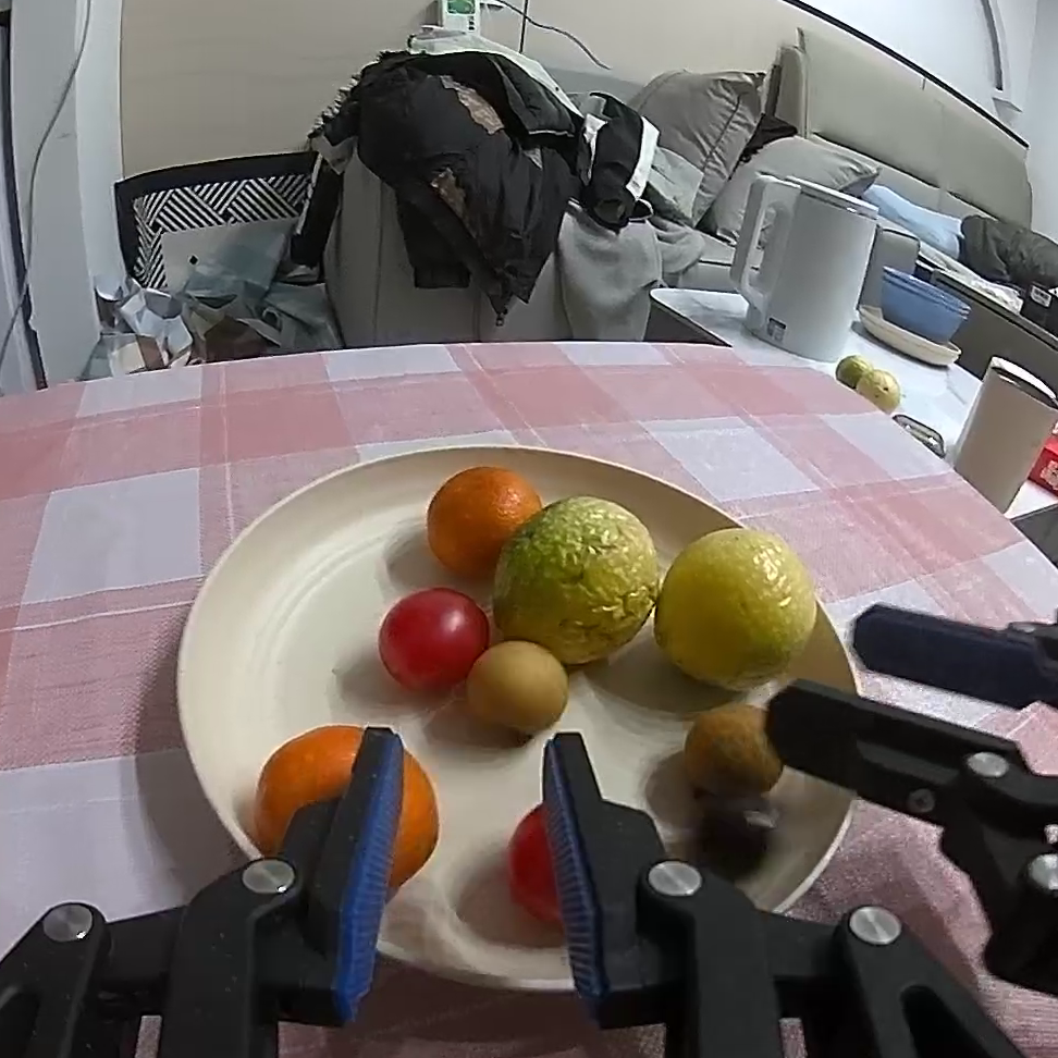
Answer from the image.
1. Which one, the white canister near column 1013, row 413 or the tomato near column 433, row 638, is not the rightmost of the two?
the tomato
2. Would the left-right distance between the white canister and the tomato near column 433, row 638 start shrinking if the white canister rolled toward the right of the picture?
no
3. If a horizontal line swept down the image from its top edge, which would it touch first, the white canister or the tomato near column 433, row 638?
the white canister
4. At a constant speed, which of the white canister or the tomato near column 433, row 638 would the camera reach sooner if heading straight for it?
the tomato
5. If the white canister is ranked as more distant from the camera than the tomato near column 433, row 638, is that ranking wrong or correct?
correct
